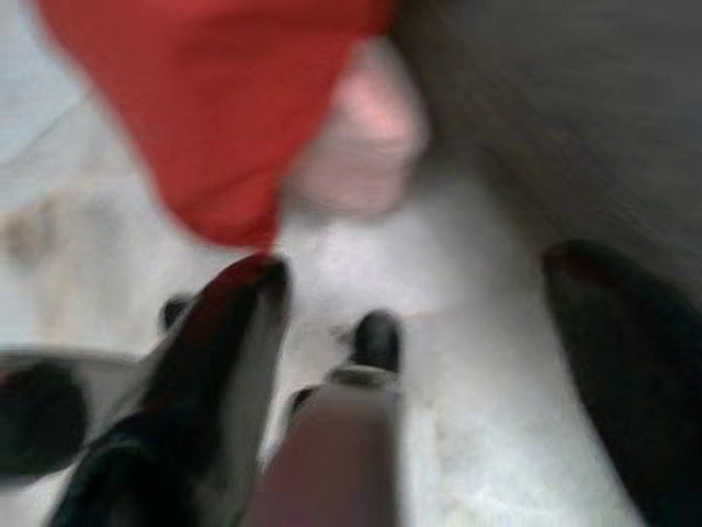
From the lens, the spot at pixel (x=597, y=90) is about 21.3 centimeters away.
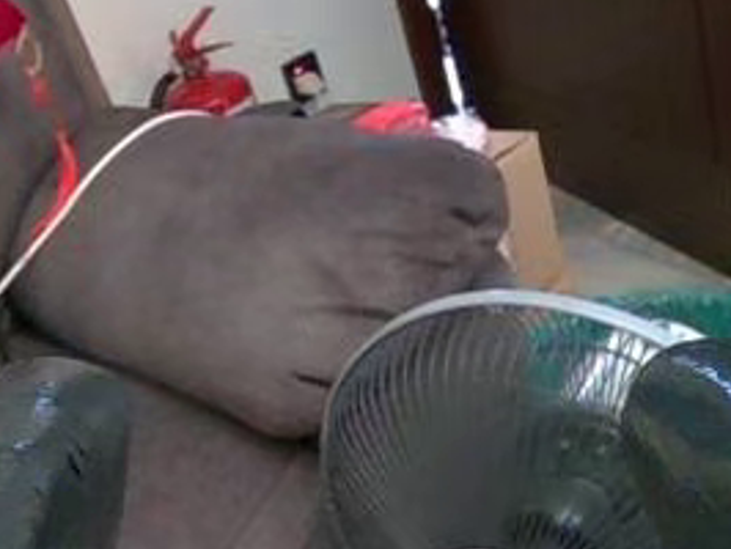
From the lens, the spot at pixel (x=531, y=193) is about 124.7 centimeters away.
